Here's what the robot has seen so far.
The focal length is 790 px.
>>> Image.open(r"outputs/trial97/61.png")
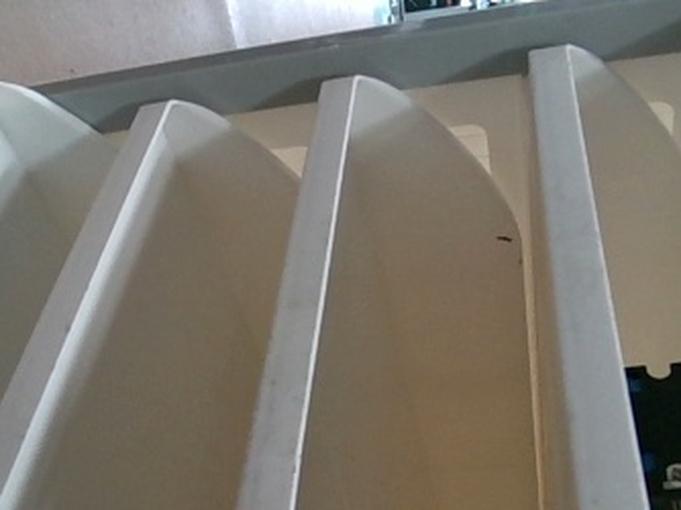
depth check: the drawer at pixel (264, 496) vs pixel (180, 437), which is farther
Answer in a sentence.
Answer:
Depth comparison of the drawer at pixel (264, 496) and pixel (180, 437): the farther is pixel (180, 437).
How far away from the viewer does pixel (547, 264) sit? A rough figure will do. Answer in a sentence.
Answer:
Pixel (547, 264) has a depth from the camera of 19 cm.
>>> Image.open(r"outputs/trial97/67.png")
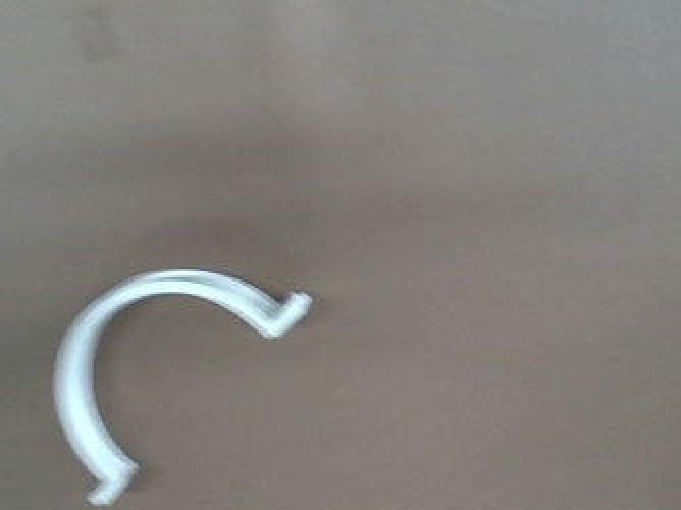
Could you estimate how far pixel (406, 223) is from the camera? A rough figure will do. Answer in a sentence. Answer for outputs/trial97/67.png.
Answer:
In camera coordinates, pixel (406, 223) has a depth of 47 cm.
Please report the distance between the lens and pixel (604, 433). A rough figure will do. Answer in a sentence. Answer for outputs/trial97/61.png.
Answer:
The camera is separated from pixel (604, 433) by 15 cm.
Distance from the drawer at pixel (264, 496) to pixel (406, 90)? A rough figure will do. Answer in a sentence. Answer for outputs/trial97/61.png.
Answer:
In the real scene, pixel (406, 90) and the drawer at pixel (264, 496) are separated by 17 cm, point to point.
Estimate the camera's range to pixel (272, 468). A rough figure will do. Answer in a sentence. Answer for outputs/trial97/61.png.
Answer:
Pixel (272, 468) has a depth from the camera of 16 cm.
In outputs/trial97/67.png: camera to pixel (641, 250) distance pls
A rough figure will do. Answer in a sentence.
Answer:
Pixel (641, 250) is at a depth of 46 cm.
